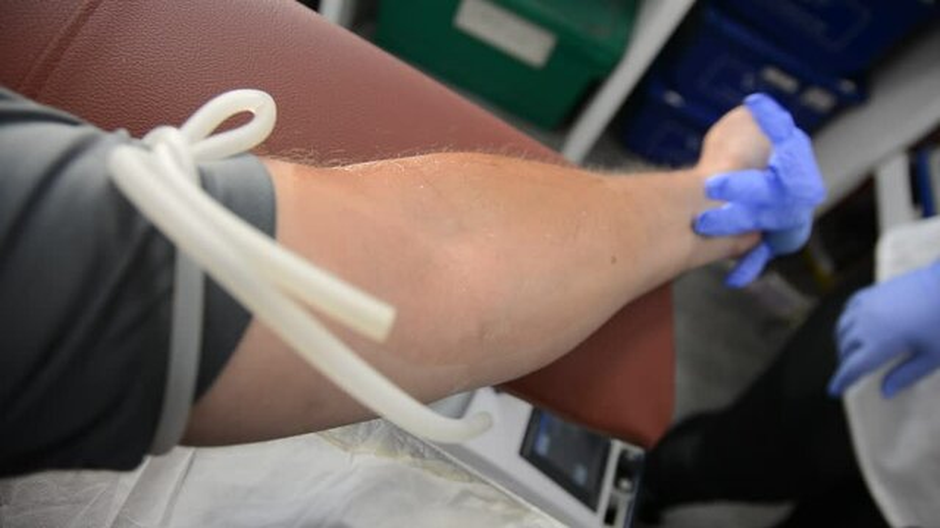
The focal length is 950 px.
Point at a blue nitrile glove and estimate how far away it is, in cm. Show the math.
Pixel: (767, 194)
Opposite edges: (739, 286), (789, 113)
Size in pixels = sqrt((789 - 739)**2 + (286 - 113)**2) = 180 px
Actual size ~ 15.0 cm
Depth = focal length * actual size / size in pixels = 950 * 15.0 / 180 = 79.2 cm
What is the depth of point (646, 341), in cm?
71.8
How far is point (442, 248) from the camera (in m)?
0.534
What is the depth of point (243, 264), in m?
0.398
